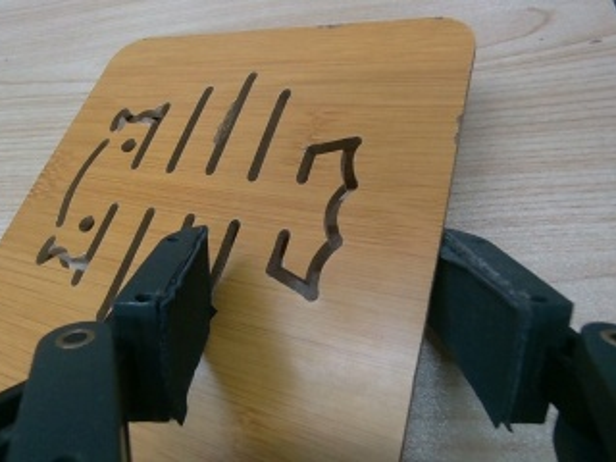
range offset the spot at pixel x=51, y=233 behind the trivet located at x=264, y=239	2.1 cm.
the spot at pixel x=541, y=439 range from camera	9.5 cm.
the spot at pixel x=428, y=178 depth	9.1 cm.
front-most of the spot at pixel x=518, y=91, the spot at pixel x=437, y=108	The spot at pixel x=437, y=108.
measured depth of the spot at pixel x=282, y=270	8.9 cm.
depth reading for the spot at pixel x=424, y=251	8.4 cm.
